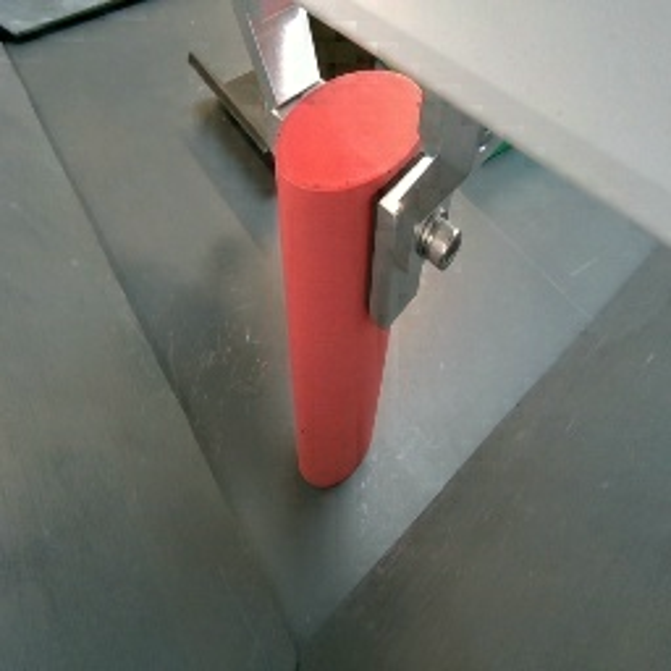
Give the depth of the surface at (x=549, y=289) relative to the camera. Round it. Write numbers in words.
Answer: twenty-nine centimetres
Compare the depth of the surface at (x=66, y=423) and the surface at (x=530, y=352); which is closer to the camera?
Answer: the surface at (x=66, y=423)
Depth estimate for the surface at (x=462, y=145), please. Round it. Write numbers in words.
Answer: ten centimetres
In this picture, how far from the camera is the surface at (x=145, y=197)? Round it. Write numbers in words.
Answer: thirty-two centimetres
